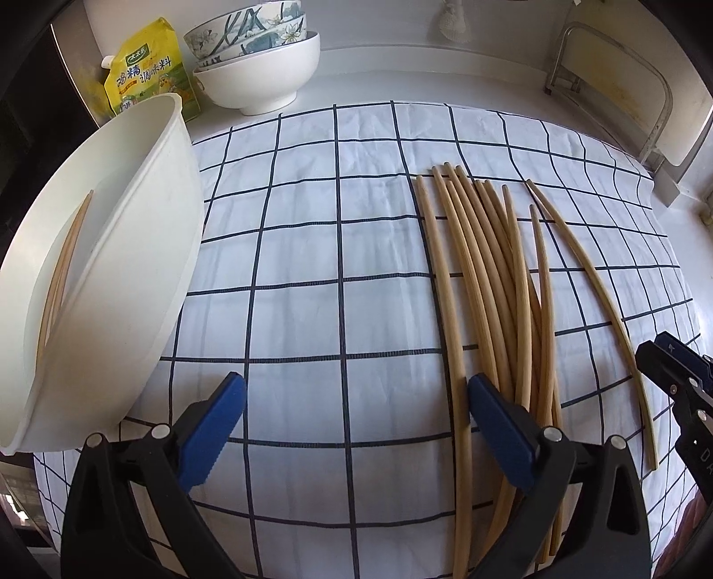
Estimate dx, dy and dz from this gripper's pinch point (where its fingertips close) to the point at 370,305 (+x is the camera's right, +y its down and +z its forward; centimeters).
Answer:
(0.7, -3.1, 0.0)

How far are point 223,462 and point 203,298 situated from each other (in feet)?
0.293

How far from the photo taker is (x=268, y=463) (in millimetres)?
102

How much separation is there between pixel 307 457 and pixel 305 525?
3.5cm

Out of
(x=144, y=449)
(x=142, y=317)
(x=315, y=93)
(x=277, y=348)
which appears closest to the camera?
(x=144, y=449)

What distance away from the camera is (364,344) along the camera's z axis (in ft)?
0.403

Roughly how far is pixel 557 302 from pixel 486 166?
0.113 metres

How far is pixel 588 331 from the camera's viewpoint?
0.117m

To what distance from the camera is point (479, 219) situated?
14.9 cm

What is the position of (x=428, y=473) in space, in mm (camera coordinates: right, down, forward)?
(31, 75, 97)

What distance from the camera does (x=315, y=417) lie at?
110 millimetres

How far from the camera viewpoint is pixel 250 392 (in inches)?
4.56

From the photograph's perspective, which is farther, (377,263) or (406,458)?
(377,263)

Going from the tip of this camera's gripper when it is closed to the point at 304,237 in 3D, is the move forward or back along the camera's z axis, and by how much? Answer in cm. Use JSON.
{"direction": "forward", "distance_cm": 2.0}

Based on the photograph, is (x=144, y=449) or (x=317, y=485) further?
(x=317, y=485)

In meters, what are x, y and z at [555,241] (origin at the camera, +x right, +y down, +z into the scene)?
(0.133, -0.038, 0.144)

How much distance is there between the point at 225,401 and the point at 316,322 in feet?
0.186

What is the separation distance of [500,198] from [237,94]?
24.5 cm

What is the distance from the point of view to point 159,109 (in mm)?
132

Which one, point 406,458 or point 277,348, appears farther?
point 277,348

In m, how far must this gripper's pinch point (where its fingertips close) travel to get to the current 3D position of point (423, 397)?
0.036

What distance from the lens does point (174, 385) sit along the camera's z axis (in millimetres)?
118

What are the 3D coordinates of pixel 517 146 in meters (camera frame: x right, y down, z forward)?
(0.136, -0.129, 0.175)

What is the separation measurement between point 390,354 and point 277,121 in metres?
0.205

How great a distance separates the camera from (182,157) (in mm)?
105

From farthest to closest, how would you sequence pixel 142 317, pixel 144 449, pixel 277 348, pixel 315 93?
pixel 315 93, pixel 277 348, pixel 142 317, pixel 144 449

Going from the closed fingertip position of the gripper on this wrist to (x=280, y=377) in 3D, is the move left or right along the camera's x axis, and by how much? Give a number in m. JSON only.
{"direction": "left", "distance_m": 0.034}
